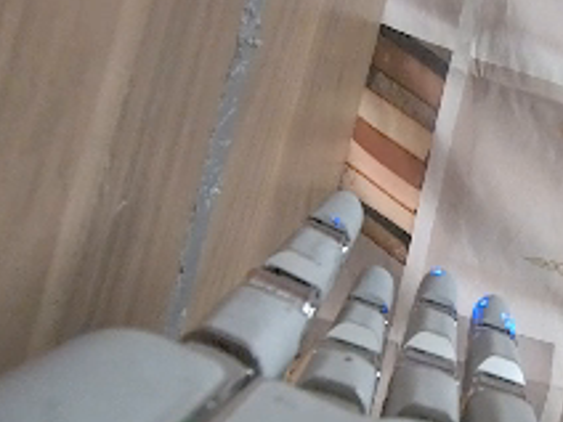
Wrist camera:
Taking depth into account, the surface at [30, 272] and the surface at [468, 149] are 391 mm apart.
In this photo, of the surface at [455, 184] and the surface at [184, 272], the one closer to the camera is the surface at [184, 272].
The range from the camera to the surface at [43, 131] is 184 mm.
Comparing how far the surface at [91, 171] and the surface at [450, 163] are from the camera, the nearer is the surface at [91, 171].
